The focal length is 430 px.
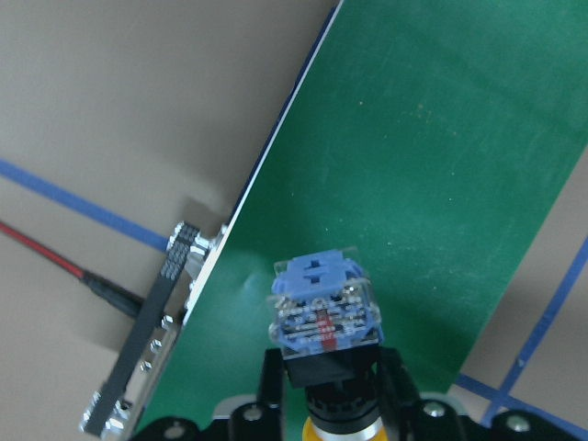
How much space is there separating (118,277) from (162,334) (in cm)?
7.0

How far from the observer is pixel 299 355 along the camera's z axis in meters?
0.14

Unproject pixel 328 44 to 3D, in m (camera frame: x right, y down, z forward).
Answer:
(0.016, -0.087, 0.208)

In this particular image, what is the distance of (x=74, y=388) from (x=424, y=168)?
0.28 metres

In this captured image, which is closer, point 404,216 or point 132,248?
point 404,216

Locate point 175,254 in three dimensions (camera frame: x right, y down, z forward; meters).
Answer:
(-0.070, 0.019, 0.246)

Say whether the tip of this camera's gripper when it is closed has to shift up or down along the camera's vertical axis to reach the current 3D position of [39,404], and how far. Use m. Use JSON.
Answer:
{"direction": "down", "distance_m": 0.071}

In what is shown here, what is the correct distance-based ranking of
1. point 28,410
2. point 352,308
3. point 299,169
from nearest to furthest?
point 352,308, point 299,169, point 28,410

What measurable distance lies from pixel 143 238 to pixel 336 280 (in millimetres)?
183

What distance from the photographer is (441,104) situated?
0.22 meters

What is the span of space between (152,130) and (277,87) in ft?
0.28

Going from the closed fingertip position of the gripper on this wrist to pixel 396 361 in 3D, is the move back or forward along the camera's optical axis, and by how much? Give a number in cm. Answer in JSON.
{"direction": "back", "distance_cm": 2.0}

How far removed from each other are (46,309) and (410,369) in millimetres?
239

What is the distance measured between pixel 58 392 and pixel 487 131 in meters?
0.32

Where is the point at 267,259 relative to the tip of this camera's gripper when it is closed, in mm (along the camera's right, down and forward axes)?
(-27, -38, 60)

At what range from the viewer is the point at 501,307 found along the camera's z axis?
0.31 m

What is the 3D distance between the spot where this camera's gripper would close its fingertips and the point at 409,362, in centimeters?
9.1

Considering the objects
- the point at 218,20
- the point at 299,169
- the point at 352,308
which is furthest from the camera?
the point at 218,20

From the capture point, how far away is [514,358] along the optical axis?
32.1 cm

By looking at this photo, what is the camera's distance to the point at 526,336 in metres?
0.32

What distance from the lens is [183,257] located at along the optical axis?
0.25 meters

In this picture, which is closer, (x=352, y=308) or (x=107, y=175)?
(x=352, y=308)

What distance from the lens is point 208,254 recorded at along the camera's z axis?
245mm

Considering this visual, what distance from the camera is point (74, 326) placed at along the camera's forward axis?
291 millimetres

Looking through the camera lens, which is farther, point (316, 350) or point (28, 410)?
point (28, 410)

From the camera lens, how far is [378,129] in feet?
0.71

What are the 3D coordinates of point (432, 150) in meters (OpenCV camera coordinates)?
(0.070, -0.037, 0.219)
